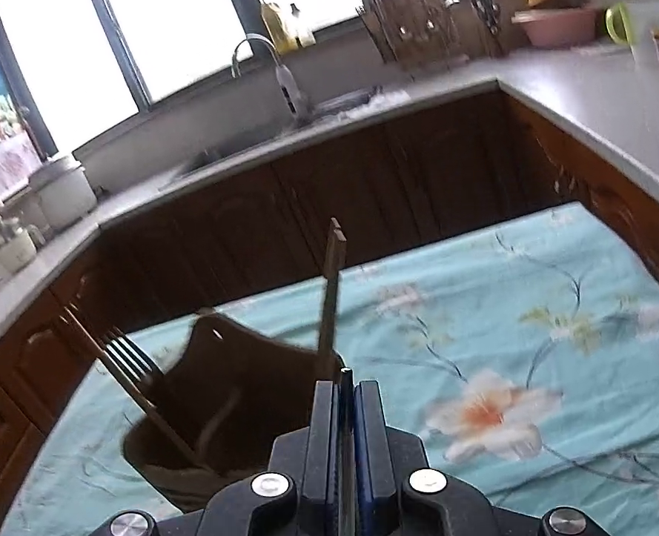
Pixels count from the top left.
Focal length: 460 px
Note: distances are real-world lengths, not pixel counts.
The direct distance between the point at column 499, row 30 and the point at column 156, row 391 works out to 156.0 cm.
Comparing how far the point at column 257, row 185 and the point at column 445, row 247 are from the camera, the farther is the point at column 257, row 185.
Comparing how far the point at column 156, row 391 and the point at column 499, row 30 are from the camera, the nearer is the point at column 156, row 391.
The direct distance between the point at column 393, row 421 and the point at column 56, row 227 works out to 179.4 cm.
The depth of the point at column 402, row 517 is 7.0 cm.
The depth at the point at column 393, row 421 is 35.8 cm.
